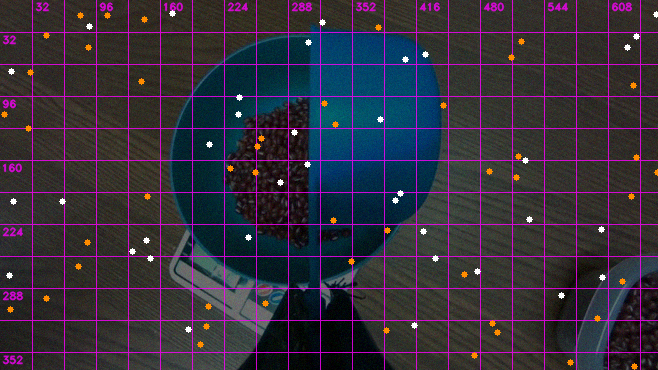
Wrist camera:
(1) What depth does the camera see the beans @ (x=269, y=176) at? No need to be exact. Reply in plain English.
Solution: Depth: 27 centimeters.
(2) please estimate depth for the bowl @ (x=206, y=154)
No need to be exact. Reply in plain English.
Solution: Close to 26 centimeters.
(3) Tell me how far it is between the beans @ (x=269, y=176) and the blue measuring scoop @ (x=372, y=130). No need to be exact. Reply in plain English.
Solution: They're about 18 centimeters apart.
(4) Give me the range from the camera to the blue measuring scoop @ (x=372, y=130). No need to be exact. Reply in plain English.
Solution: About 9 centimeters from the camera.
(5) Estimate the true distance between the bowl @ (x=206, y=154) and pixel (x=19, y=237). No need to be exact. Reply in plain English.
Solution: 25 centimeters or so.
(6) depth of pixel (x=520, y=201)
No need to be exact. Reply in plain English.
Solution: Close to 30 centimeters.
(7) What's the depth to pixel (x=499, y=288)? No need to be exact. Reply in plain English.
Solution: Approximately 29 centimeters.
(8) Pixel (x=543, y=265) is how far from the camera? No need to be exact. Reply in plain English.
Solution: Around 29 centimeters.
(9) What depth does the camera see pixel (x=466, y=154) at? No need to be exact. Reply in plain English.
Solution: That's 31 centimeters.
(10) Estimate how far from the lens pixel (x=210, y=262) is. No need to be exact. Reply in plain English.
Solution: 30 centimeters from the camera.
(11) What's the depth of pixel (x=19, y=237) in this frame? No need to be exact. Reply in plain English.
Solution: Close to 34 centimeters.
